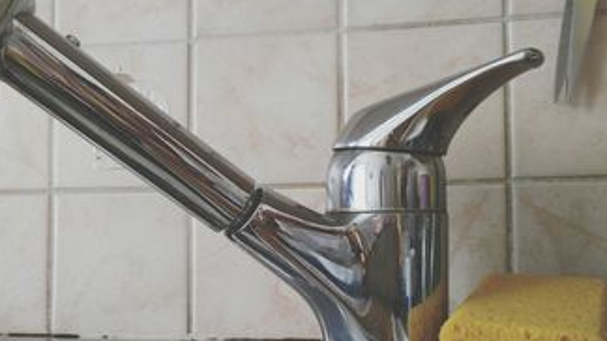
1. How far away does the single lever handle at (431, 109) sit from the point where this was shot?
The depth is 33.5 cm.
